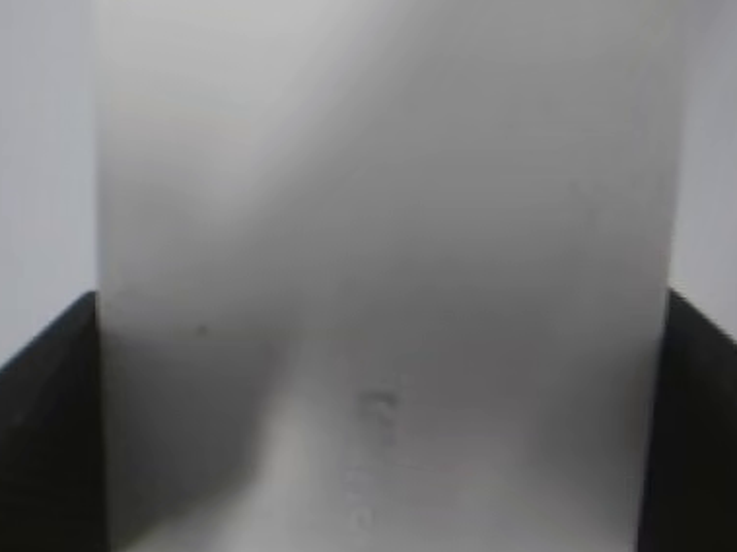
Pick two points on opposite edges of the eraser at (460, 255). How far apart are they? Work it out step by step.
Actual span ≈ 6.0 cm
Edges: (99, 252), (667, 257)
Apparent span = √((667 - 99)² + (257 - 252)²) = 568 px
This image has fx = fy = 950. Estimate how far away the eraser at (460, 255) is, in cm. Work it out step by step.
Distance from the camera = focal length × actual span / apparent span = 950 × 6.0 / 568 = 10.0 cm
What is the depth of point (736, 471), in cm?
8.5
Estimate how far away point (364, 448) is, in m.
0.102
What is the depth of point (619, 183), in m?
0.099
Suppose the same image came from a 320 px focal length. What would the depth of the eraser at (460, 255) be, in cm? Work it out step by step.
Distance from the camera = focal length × actual span / apparent span = 320 × 6.0 / 568 = 3.4 cm
